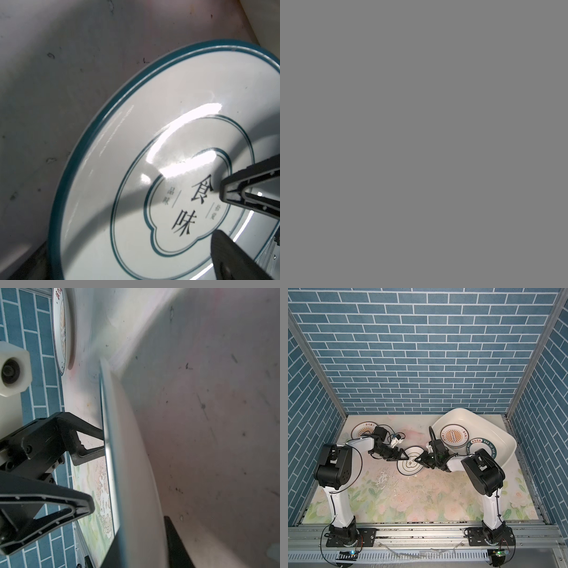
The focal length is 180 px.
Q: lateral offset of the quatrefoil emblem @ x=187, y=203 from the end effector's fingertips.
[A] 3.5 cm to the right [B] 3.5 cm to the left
A
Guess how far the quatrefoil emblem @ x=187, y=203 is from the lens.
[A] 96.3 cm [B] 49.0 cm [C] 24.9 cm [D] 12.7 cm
D
